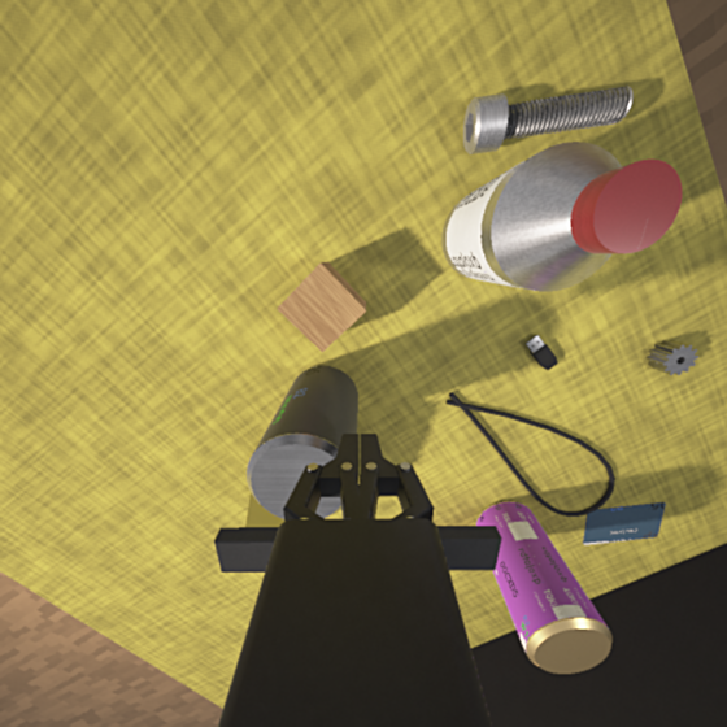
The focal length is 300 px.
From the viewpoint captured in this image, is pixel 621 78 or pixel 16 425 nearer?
pixel 621 78

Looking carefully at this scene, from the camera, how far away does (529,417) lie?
29.9cm

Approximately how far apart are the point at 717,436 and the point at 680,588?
0.33 metres

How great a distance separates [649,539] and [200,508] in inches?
20.97

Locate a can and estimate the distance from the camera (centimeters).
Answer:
[304,436], 16.9 centimeters

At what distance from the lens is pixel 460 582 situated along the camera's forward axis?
38.1 cm

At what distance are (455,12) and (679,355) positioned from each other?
0.32 m

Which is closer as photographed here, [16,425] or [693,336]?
[693,336]

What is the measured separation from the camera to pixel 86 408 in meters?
0.30

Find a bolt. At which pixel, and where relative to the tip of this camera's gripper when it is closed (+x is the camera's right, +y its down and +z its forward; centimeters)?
[539,116], offset (11.9, -20.7, 3.5)

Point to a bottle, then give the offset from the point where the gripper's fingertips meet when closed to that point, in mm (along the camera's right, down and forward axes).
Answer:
(560, 217), offset (84, -104, -38)

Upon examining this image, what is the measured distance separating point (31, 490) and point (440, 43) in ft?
1.88

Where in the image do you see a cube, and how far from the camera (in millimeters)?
(323, 307), 216 millimeters

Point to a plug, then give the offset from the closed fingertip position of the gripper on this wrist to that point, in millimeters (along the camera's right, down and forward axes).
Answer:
(542, 352), offset (163, -53, 106)

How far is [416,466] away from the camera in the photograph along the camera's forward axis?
12.61 inches

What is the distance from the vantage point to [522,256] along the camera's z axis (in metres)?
0.14

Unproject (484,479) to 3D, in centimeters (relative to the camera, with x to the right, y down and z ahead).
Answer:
(13.4, 12.8, 32.6)

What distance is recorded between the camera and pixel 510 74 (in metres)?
0.21

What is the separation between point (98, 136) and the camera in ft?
0.72

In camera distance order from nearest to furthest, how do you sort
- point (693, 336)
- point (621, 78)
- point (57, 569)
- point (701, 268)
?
point (621, 78) < point (701, 268) < point (693, 336) < point (57, 569)

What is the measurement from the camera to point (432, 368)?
0.28 metres

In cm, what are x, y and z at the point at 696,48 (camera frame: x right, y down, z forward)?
(104.4, -98.7, 92.8)

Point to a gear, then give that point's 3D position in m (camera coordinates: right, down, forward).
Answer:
[671,357], at (0.270, -0.005, 0.259)
